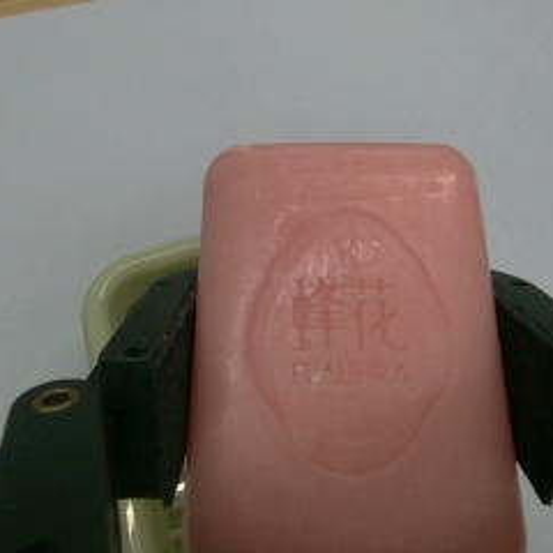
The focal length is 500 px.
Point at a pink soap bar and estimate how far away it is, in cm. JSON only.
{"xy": [353, 452], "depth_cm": 7.3}
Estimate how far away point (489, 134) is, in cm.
24.2
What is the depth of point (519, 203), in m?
0.221
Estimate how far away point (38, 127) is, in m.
0.237
